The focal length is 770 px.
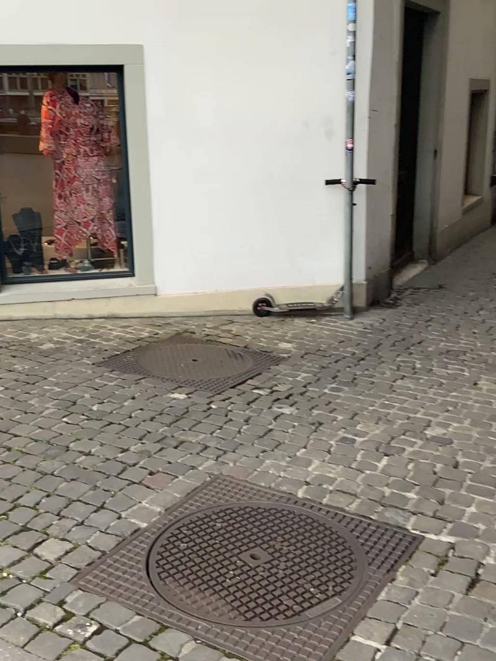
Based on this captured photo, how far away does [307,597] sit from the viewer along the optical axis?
7.27 feet

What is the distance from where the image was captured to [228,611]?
2.16 metres

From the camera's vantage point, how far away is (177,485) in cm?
289

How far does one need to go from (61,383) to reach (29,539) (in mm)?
1489

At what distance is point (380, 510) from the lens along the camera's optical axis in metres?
2.72

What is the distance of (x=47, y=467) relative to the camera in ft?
9.81

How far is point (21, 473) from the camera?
2926 millimetres

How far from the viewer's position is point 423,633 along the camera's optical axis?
206cm

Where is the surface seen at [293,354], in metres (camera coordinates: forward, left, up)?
(4.64, -0.27, -0.14)

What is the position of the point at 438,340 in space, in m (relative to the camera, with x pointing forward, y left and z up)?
(4.90, -1.20, -0.06)

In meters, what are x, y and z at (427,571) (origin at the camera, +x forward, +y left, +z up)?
(2.35, -0.53, -0.72)

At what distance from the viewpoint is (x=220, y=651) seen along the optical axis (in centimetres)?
199

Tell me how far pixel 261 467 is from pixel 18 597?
1114 mm

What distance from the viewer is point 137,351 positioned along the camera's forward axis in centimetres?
460
